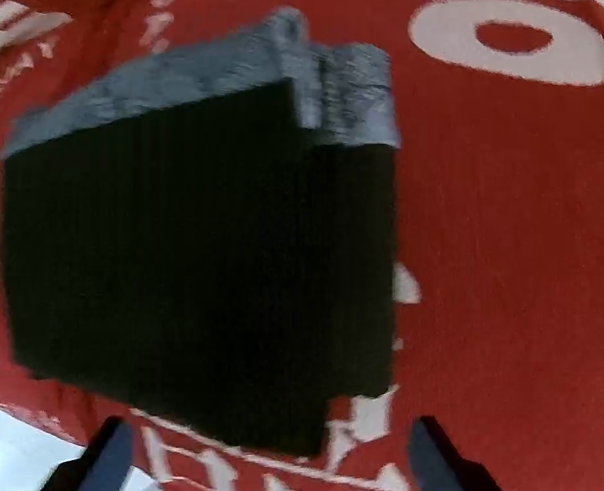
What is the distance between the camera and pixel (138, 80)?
It's roughly 191 mm from the lens.
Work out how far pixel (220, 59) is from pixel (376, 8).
I'd say 127 mm.
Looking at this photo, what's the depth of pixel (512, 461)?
Maybe 178 mm.
